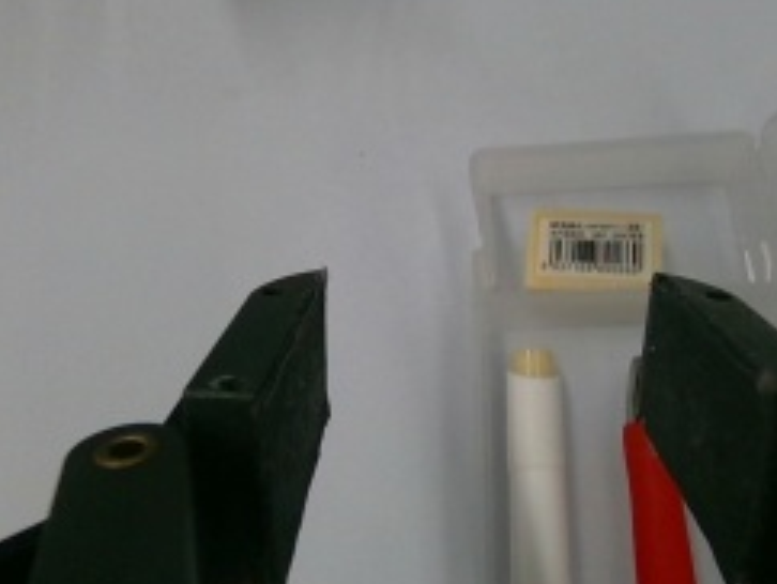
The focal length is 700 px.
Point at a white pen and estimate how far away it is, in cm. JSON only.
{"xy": [534, 498], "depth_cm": 15.7}
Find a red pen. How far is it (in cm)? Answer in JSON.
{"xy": [656, 521], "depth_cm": 14.5}
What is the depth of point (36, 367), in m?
0.197
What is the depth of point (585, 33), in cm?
22.1
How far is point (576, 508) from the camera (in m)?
0.159
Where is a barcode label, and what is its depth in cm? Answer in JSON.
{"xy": [598, 242], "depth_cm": 17.4}
